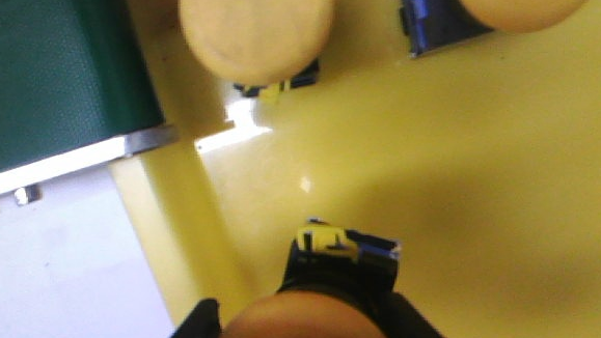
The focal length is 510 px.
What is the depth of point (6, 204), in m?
0.217
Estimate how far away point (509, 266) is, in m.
0.214
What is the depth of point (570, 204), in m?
0.210
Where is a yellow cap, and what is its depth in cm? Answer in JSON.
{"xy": [255, 18], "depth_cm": 12.8}
